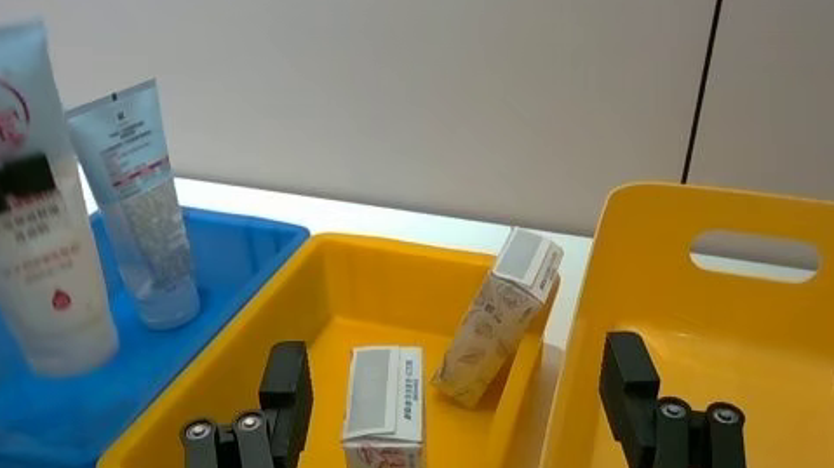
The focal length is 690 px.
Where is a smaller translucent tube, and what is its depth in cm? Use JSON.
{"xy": [136, 197], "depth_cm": 41.3}
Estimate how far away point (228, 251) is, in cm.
51.1
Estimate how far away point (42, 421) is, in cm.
43.6
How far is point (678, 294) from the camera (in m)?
0.448
